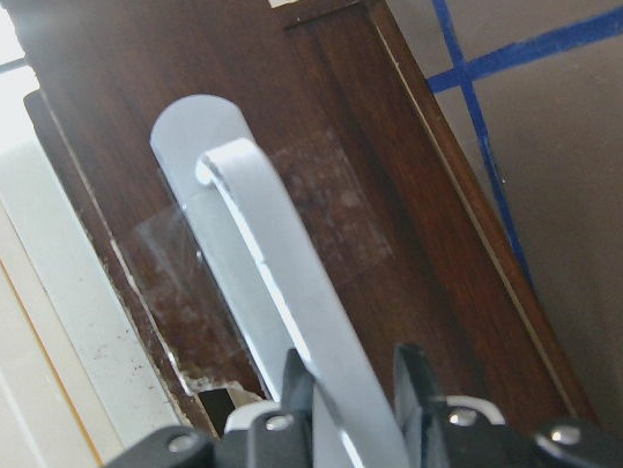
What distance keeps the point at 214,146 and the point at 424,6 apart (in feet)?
0.60

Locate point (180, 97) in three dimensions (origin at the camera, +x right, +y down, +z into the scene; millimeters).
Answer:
(-41, -43, 172)

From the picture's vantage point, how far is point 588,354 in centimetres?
30.1

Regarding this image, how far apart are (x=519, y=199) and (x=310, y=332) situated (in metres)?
0.20

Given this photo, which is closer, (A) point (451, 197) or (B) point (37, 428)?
(B) point (37, 428)

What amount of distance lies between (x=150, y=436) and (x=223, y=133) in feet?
0.30

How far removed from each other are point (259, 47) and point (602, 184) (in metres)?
0.16

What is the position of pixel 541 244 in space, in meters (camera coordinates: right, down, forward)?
(0.126, 0.006, 0.294)

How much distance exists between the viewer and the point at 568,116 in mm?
240

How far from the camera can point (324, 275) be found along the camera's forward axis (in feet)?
0.44

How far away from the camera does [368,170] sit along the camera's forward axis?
0.30 m

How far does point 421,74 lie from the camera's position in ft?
1.04

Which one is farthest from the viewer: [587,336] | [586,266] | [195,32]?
[587,336]

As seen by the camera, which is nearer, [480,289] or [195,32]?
[195,32]

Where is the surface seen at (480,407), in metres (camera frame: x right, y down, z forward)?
(0.039, 0.040, 0.124)

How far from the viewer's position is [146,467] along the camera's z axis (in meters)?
0.10

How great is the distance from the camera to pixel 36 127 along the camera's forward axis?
0.26 meters

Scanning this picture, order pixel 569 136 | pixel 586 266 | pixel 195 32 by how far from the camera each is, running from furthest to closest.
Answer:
pixel 586 266 → pixel 569 136 → pixel 195 32

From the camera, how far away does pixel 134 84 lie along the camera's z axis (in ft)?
0.55

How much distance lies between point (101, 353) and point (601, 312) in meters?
0.25

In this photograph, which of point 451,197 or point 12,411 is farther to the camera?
point 451,197

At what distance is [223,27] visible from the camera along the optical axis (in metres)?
0.18

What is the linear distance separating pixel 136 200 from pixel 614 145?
0.632 feet
